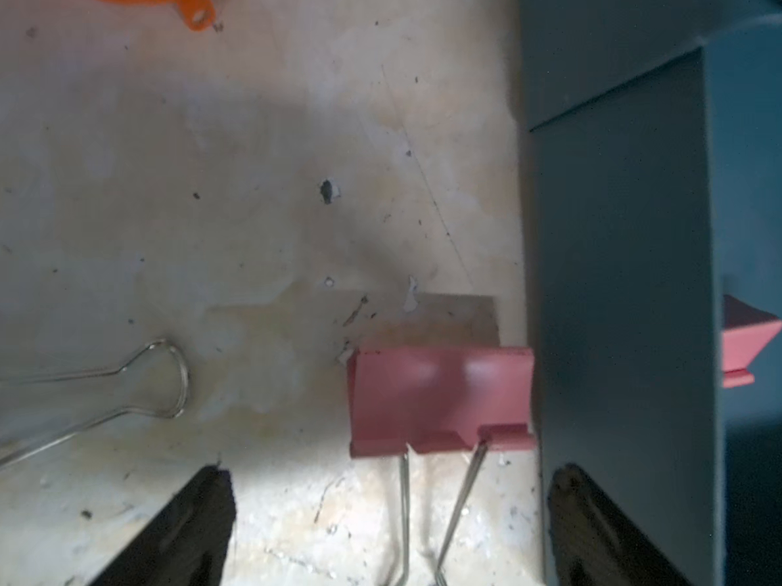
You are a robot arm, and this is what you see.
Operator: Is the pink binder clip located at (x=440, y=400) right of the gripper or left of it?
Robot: right
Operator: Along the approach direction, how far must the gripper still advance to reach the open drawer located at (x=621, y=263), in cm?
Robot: 2.8 centimetres
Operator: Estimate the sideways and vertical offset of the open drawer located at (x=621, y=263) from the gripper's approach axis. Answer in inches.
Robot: right by 2.1 inches / up by 1.4 inches
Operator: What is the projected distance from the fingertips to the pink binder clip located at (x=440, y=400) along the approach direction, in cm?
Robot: 2.4 centimetres
